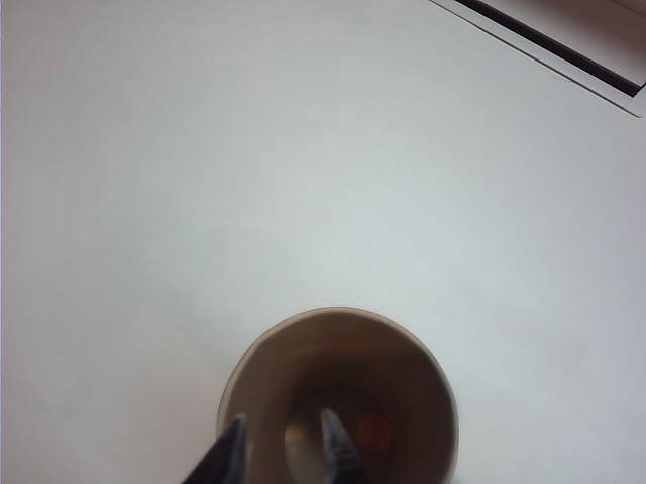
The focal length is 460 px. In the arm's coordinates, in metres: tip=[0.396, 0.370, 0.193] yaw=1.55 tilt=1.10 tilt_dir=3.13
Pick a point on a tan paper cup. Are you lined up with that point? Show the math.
Tan paper cup: pixel (346, 360)
Going straight down, the gripper lands at: (313, 478)
Gap right in the image ≈ 0.015 m
Gap up in the image ≈ 0.043 m
Image right, in the arm's axes = (cos(yaw), sin(yaw)) = (cos(1.55), sin(1.55)) = (0.021, 1.000)
Image up, in the arm's axes = (-sin(yaw), cos(yaw)) = (-1.000, 0.021)
Move = gap right · image right + gap up · image up = 0.015 · (0.021, 1.000) + 0.043 · (-1.000, 0.021) = (-0.043, 0.016) m
Target = tip + move = (0.396, 0.370) + (-0.043, 0.016) = (0.353, 0.386) m
Length of the move = √((-0.043)² + 0.016²) = 0.046 m
Lined up (within 0.02 m)? 0.046 ≥ 0.02, so no
